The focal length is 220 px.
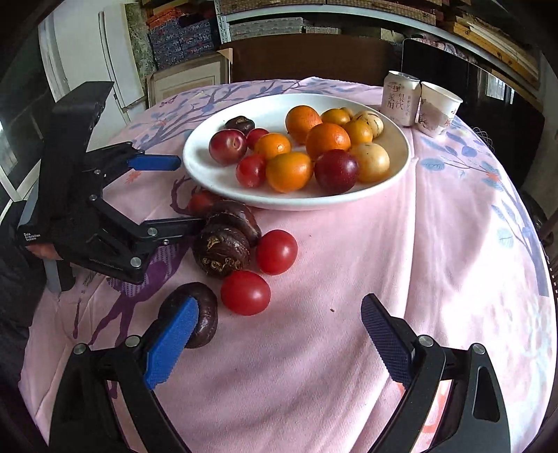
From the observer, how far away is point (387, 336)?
3.14 inches

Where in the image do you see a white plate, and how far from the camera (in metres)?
[398, 167], 0.169 metres

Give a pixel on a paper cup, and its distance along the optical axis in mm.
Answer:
(438,107), 214 mm

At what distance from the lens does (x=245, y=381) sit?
11.1 cm

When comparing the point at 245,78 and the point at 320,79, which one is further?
the point at 245,78

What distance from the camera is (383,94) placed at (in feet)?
0.890

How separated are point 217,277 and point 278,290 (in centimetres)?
4.4

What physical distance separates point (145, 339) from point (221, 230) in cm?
8.3

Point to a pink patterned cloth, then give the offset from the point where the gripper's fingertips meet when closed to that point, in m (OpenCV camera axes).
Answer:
[401,279], offset (0.089, -0.006, 0.010)

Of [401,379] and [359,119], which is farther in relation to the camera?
[359,119]

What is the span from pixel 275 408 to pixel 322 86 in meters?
0.548

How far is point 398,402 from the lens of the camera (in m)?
0.089

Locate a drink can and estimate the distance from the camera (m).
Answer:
(400, 97), 0.244 m

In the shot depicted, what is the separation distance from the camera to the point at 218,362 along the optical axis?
11.9 centimetres

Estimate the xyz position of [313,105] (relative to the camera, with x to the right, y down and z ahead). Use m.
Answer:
(0.052, -0.208, 0.289)

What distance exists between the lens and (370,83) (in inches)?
30.77

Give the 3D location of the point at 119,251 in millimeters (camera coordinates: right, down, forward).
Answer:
(-99, 8, 105)

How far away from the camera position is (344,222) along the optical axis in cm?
17.7

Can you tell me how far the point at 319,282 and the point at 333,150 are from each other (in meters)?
0.109

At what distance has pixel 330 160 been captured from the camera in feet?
0.538

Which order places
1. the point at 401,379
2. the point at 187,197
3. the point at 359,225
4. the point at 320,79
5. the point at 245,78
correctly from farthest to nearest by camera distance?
the point at 245,78 → the point at 320,79 → the point at 187,197 → the point at 359,225 → the point at 401,379
